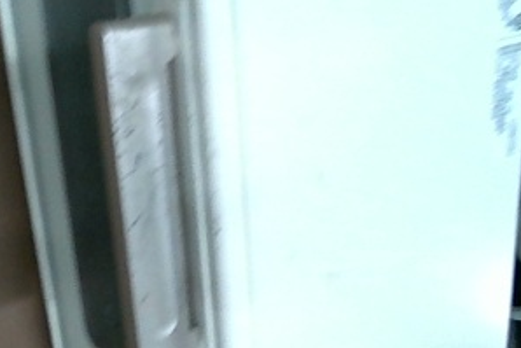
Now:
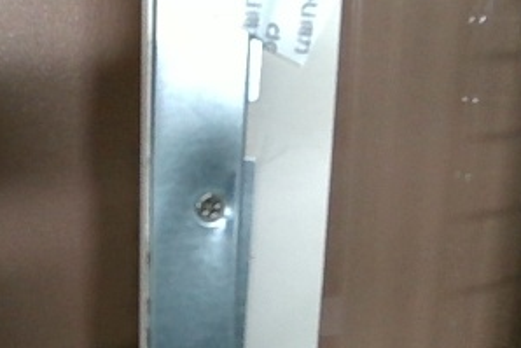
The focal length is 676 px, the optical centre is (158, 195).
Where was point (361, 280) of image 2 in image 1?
out of view
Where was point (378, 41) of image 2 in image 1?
out of view
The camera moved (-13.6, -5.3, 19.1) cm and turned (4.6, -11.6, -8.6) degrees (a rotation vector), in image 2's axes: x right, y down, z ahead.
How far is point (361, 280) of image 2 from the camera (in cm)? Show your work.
Same point in image 1: out of view, so can't triangulate
Estimated depth ≈ 19.6 cm
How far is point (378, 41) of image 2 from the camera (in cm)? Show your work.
Same point in image 1: out of view, so can't triangulate
Estimated depth ≈ 18.1 cm
